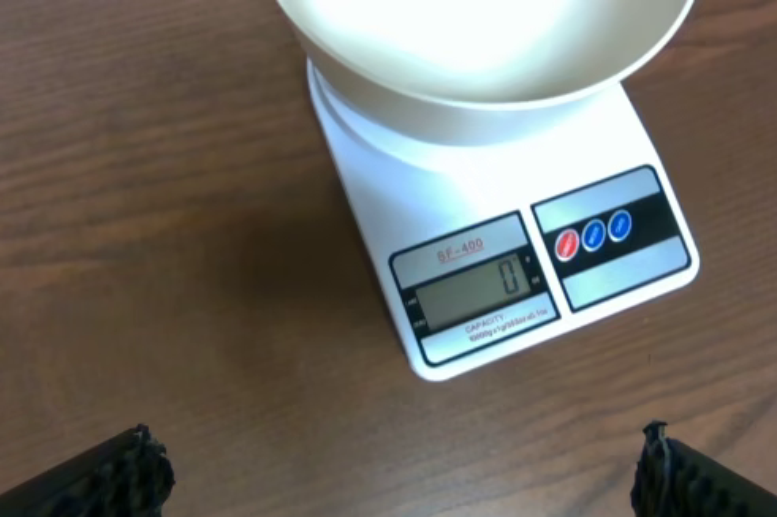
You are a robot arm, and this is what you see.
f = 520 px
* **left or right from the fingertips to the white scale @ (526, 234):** right
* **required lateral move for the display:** right
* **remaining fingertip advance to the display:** 5.7 in
